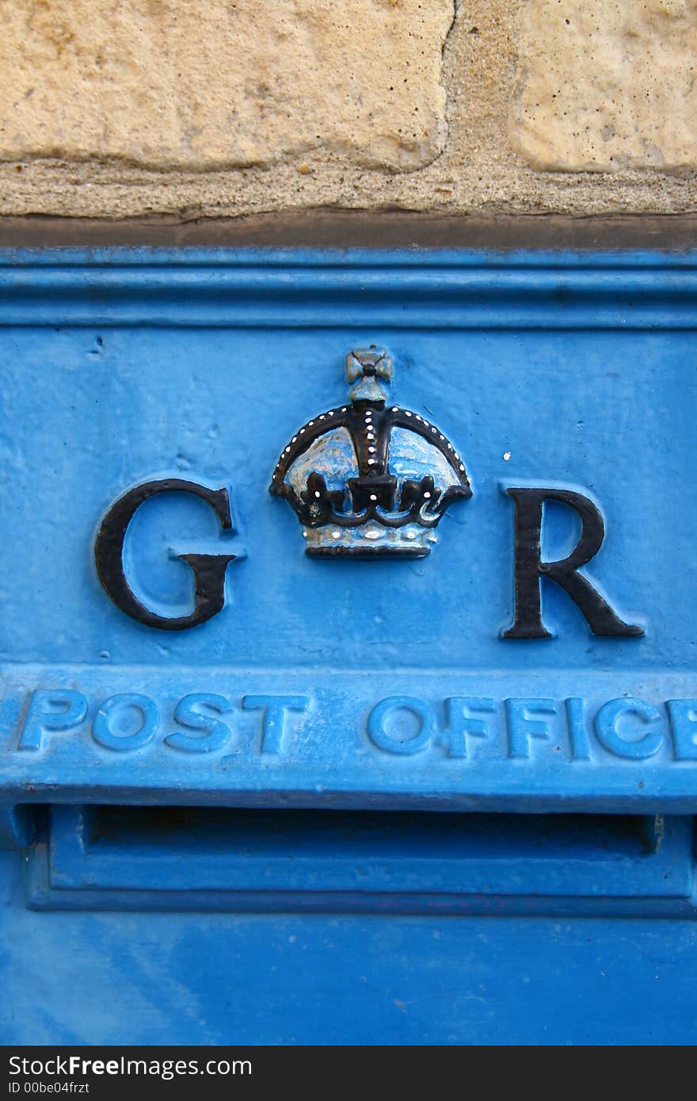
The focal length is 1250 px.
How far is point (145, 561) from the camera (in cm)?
46.5
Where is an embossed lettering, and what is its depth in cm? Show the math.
Position in the image: (557, 568)
Edges: (536, 488), (594, 633)
Size in the image = √((594 − 536)² + (633 − 488)²) = 156 px
Actual size ≈ 5.7 cm
Distance from the camera = focal length × actual size / size in the image = 1250 × 5.7 / 156 = 45.7 cm
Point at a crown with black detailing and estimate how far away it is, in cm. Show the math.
Position in the image: (369, 473)
Edges: (364, 349), (373, 556)
Size in the image = √((373 − 364)² + (556 − 349)²) = 207 px
Actual size ≈ 7.6 cm
Distance from the camera = focal length × actual size / size in the image = 1250 × 7.6 / 207 = 45.9 cm
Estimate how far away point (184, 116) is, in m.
0.462
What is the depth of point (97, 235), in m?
0.468
